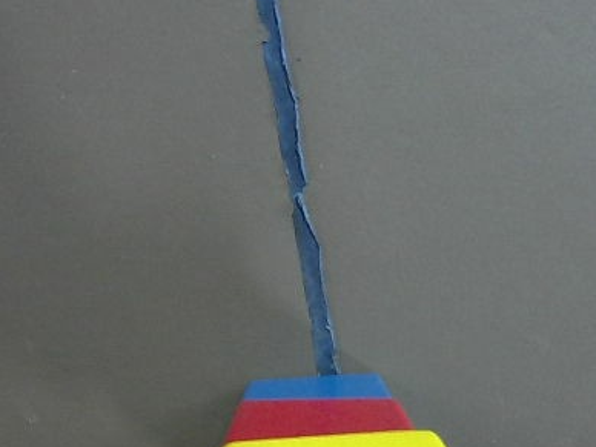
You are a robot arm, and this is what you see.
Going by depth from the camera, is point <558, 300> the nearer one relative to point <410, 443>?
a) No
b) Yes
a
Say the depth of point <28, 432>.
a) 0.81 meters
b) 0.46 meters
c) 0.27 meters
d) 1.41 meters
c
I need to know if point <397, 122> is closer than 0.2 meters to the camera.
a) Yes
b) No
b
